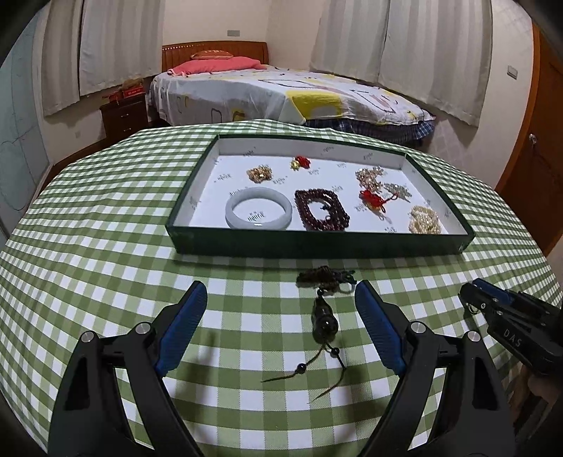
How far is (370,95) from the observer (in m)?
0.926

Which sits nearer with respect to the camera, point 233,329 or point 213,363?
point 213,363

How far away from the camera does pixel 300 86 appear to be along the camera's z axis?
2.036 feet

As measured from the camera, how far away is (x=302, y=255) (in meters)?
0.185

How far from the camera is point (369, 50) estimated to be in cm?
122.5

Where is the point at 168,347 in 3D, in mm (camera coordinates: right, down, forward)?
(-43, 45, 64)

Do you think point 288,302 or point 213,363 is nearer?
point 213,363

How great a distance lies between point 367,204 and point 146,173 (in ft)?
1.051

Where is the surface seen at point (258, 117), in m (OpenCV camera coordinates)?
(-0.071, -0.332, 0.594)

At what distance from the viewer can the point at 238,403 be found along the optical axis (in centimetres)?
9.8

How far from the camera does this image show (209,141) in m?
0.370

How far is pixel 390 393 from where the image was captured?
102 millimetres

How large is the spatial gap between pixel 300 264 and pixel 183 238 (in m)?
0.100

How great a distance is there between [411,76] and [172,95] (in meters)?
1.729

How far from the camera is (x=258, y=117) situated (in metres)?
0.593

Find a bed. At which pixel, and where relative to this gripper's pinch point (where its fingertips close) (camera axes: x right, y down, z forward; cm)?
[282,91], offset (0.0, -39.7, 37.1)

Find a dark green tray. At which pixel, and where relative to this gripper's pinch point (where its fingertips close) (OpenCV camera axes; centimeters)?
(317, 243), offset (2.8, -2.2, 4.1)

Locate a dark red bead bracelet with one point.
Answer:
(322, 210)

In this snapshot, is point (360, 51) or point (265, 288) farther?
point (360, 51)

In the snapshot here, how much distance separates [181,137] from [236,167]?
0.606 feet

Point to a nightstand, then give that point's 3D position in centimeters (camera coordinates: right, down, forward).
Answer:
(125, 113), at (-140.2, -102.1, 135.9)

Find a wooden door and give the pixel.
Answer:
[535, 148]

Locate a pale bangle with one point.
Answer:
(259,212)
